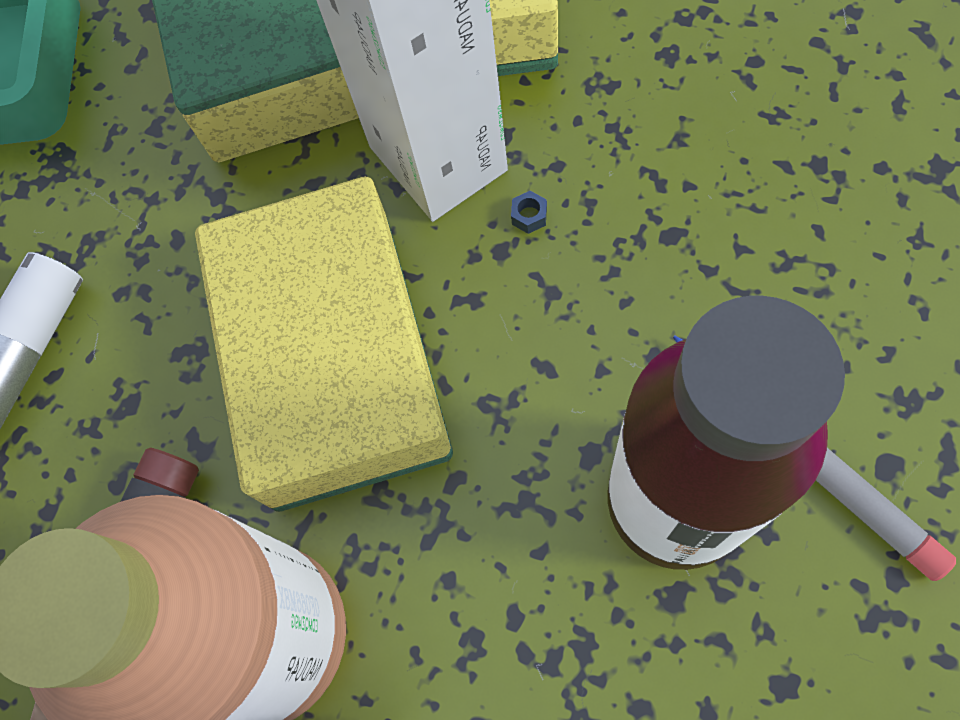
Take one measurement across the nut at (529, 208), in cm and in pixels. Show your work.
Physical span ≈ 1.6 cm
Endpoints: (529, 191), (529, 233)
Span in the image = 233 − 191 = 42 px
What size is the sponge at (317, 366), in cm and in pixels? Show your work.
Physical span ≈ 10.2 cm
Endpoints: (272, 204), (352, 489)
Span in the image = √((352 − 272)² + (489 − 204)²) = 296 px
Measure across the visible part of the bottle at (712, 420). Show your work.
Physical span ≈ 4.4 cm
Endpoints: (657, 356), (788, 507)
Span in the image = √((788 − 657)² + (507 − 356)²) = 200 px
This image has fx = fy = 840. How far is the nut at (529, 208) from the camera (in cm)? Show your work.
Distance = focal length × physical span / span in the image = 840 × 1.6 / 42 = 32.0 cm
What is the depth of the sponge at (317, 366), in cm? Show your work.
Distance = focal length × physical span / span in the image = 840 × 10.2 / 296 = 28.9 cm
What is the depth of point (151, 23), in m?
0.371
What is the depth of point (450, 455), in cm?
28.6
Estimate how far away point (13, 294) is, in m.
0.304
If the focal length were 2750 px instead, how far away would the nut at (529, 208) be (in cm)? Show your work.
Distance = focal length × physical span / span in the image = 2750 × 1.6 / 42 = 104.8 cm
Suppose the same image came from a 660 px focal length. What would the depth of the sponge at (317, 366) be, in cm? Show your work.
Distance = focal length × physical span / span in the image = 660 × 10.2 / 296 = 22.7 cm
